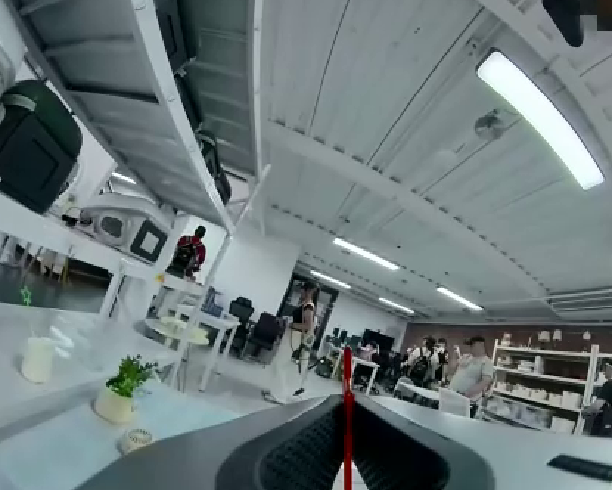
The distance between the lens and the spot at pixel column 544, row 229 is 1767 mm.
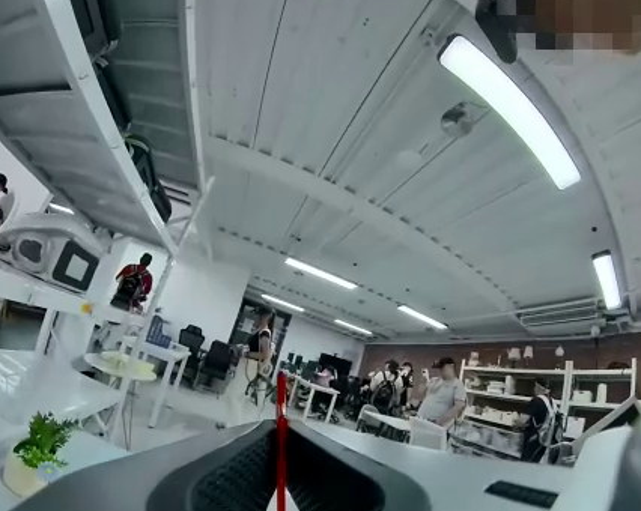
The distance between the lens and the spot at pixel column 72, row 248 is 512 mm.
